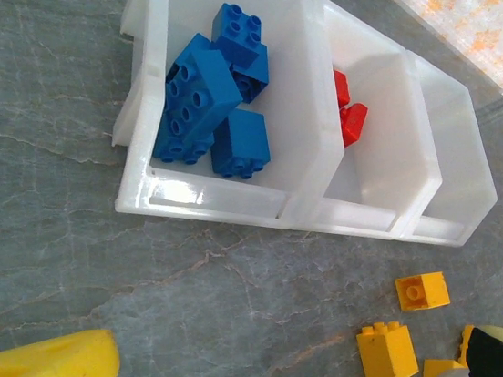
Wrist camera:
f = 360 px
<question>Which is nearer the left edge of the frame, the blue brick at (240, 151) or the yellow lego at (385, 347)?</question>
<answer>the blue brick</answer>
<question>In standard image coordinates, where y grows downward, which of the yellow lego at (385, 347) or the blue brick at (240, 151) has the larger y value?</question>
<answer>the yellow lego</answer>
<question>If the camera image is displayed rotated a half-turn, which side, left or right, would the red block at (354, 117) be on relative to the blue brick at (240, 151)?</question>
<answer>left</answer>
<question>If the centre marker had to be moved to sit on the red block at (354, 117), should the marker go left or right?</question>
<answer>right</answer>
